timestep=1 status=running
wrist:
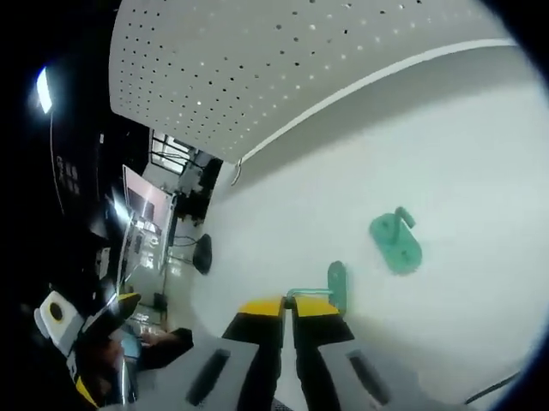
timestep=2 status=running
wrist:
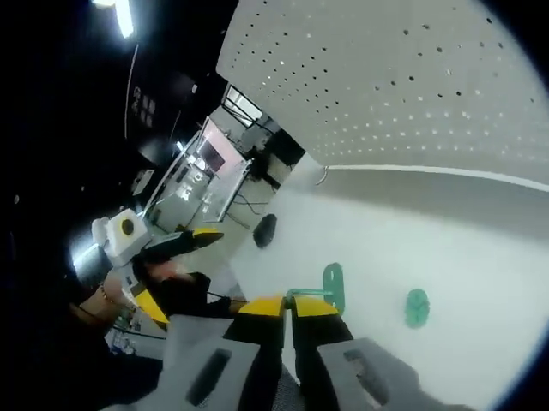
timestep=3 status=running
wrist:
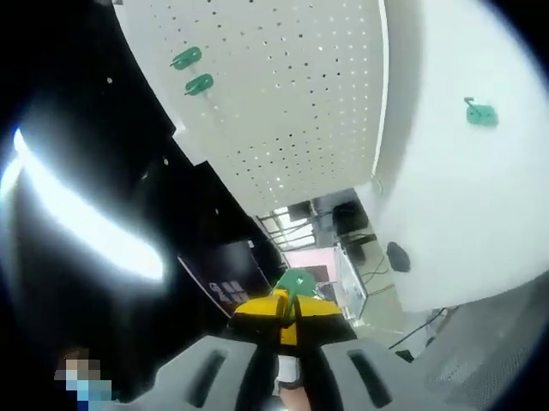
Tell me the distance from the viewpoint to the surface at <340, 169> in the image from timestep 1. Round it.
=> Somewhere near 17 cm.
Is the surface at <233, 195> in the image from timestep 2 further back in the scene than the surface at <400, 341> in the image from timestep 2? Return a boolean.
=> true
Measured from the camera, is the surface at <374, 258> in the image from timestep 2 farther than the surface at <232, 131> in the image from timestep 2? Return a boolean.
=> false
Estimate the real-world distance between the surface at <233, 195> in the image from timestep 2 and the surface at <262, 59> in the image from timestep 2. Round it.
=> The distance is about 47 cm.
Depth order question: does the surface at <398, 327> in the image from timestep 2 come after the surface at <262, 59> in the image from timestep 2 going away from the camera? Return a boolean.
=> false
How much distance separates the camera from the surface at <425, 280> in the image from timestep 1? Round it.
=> I'd estimate 8 cm.
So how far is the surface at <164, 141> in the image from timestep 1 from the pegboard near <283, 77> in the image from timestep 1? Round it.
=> Looks like 617 cm.
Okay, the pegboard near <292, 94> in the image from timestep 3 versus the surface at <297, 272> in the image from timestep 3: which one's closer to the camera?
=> The surface at <297, 272> in the image from timestep 3.
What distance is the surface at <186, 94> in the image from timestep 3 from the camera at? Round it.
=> Approximately 21 cm.
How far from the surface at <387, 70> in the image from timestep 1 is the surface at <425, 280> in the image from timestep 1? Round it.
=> Roughly 23 cm.
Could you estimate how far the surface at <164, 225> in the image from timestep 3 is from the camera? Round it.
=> Maybe 214 cm.
